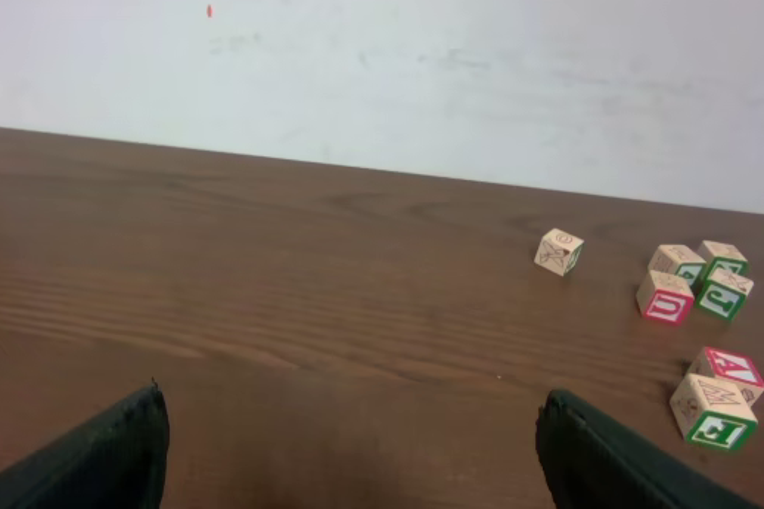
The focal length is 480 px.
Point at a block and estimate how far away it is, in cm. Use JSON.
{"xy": [716, 419], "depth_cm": 28.6}
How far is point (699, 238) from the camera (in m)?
0.542
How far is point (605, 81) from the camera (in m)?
0.540
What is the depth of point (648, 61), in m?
0.526
